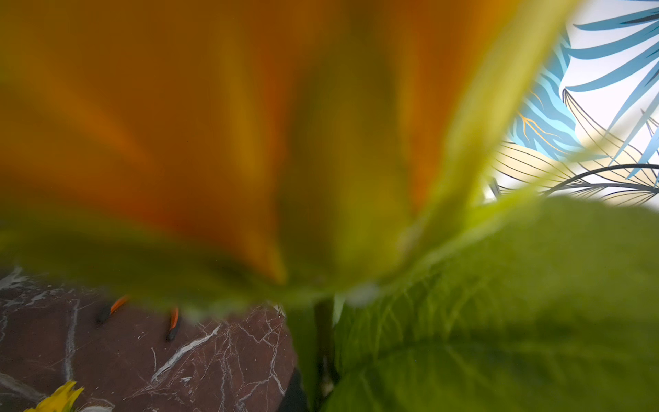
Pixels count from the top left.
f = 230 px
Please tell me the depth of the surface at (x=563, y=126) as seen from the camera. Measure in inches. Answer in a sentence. Along the camera's viewing axis, the surface at (x=563, y=126) is 16.7 in out.
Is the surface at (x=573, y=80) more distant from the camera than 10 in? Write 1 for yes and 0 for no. 1
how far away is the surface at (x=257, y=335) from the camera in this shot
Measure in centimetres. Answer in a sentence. From where the picture was taken, the surface at (x=257, y=335) is about 48.1 cm away.
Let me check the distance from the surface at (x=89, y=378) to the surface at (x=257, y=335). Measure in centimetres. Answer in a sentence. Taking depth into account, the surface at (x=89, y=378) and the surface at (x=257, y=335) are 25.1 cm apart.
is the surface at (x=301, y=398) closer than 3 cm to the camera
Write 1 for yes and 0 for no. 0
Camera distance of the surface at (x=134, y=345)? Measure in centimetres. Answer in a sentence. From where the picture was taken, the surface at (x=134, y=345) is about 34.4 cm away.
